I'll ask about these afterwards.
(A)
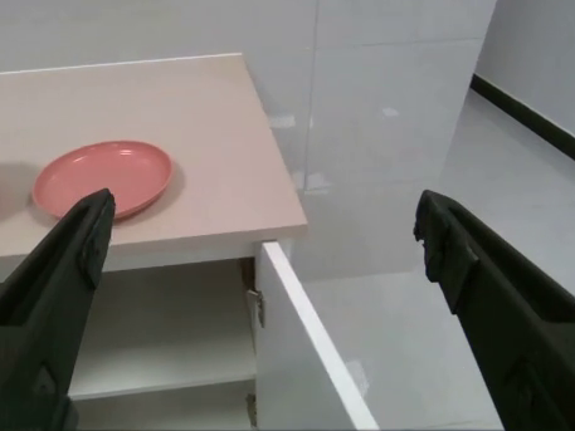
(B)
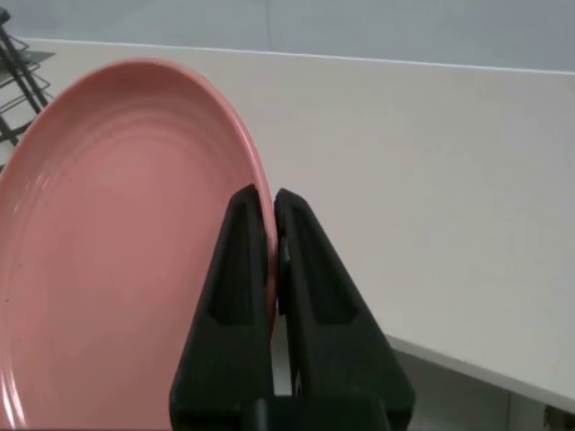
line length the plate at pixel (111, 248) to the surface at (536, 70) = 80.0 cm
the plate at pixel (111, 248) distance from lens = 15.5 cm
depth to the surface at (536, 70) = 73.7 cm
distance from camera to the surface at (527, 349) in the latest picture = 35.1 cm
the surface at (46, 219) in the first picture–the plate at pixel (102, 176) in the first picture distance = 9.2 cm
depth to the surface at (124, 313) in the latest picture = 14.9 cm
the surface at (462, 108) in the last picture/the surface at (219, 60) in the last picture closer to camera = the surface at (462, 108) in the last picture
